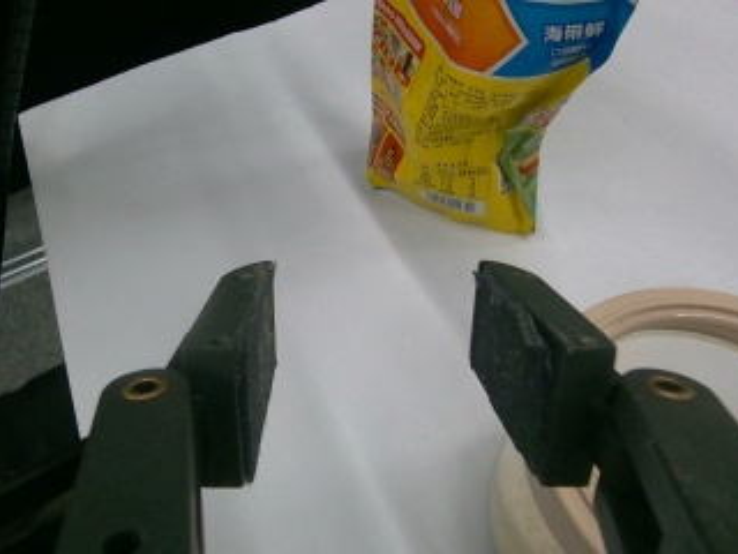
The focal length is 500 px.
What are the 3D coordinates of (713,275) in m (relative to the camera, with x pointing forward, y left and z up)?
(0.240, -0.158, 0.001)

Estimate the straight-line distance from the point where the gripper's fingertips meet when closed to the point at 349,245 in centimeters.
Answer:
16.0

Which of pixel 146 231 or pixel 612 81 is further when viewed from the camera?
pixel 612 81

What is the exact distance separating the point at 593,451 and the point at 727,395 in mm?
168

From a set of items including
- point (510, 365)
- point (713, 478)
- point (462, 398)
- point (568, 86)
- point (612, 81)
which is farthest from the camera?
point (612, 81)

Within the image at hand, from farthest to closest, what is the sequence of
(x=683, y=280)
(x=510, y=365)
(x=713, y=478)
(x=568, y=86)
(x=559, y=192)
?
1. (x=559, y=192)
2. (x=683, y=280)
3. (x=568, y=86)
4. (x=510, y=365)
5. (x=713, y=478)

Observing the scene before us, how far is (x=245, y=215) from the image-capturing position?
0.290 m

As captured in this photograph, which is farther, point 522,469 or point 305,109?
point 305,109

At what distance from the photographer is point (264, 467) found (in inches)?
8.01

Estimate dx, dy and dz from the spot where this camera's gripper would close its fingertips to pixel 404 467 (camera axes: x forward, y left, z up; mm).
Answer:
(86, -13, -67)

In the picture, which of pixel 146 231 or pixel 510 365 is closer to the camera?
pixel 510 365

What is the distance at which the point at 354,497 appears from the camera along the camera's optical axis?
194 mm

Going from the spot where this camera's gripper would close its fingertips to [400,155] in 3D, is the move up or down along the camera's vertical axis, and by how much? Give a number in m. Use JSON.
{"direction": "up", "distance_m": 0.069}

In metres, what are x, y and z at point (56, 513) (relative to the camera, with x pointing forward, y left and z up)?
(0.059, 0.039, -0.030)

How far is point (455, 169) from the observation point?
232mm

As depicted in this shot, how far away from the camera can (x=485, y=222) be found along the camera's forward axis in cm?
25.8

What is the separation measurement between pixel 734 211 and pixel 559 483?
245 mm

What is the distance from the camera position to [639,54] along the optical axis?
1.152 feet

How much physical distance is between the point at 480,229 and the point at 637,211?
0.080 meters

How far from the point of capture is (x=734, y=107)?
1.012 ft

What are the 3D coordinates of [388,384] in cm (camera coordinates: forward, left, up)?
(22.0, -0.8, -4.7)

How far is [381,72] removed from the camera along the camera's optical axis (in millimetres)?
245

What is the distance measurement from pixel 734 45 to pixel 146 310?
407mm

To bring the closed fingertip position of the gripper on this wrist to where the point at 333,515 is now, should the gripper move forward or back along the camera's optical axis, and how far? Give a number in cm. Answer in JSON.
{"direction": "forward", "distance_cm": 7.8}

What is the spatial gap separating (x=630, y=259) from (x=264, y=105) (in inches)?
9.95

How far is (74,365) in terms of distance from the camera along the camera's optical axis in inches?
9.46

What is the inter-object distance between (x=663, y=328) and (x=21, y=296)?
1.286m
